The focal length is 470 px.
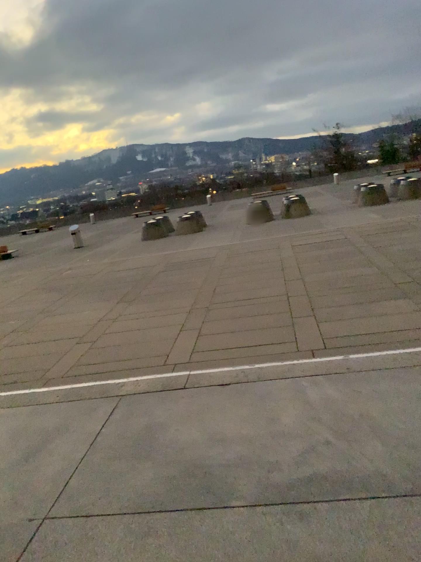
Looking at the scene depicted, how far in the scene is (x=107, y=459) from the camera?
2898 millimetres

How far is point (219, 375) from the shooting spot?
3.89 metres

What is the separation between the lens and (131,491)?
8.36 feet

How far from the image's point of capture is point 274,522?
2.16 metres

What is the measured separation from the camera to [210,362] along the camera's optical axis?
441cm

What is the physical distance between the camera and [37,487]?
272cm

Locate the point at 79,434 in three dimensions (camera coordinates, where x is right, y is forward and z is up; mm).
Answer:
(-911, 3252, -1114)

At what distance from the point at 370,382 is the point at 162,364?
2.01 meters

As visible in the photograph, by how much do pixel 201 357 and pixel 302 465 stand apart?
6.88ft

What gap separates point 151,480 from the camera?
2.61 m

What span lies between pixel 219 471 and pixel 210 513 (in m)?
0.32

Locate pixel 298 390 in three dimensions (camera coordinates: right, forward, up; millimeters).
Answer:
(644, 3383, -840)

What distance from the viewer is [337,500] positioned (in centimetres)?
222

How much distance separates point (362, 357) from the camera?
11.8 feet

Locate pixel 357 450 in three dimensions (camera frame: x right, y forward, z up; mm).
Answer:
(815, 2568, -964)

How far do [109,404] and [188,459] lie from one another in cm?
111
